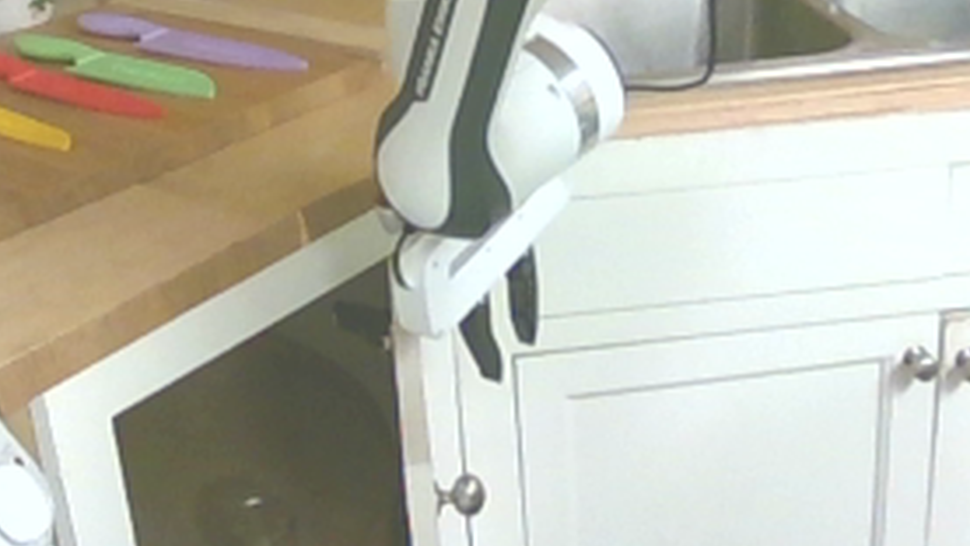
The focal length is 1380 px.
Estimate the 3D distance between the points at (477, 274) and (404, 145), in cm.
21.4
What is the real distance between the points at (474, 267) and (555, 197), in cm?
11.0
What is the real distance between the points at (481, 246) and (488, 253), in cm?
1.2
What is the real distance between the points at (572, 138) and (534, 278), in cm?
25.3
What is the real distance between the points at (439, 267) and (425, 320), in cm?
4.0
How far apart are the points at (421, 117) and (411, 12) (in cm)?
11.6
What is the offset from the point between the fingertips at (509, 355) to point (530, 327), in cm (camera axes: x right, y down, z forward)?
1.7, -2.3, 0.4
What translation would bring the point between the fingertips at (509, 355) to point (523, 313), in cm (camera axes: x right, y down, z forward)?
1.1, -3.5, -0.1
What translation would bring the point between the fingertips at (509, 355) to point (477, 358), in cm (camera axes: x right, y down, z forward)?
-2.6, -0.2, -3.1
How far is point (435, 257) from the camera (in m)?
0.997
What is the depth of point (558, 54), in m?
0.900
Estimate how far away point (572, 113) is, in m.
0.892
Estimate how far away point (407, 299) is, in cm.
100.4
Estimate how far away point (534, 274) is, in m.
1.122
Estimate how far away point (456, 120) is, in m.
0.826
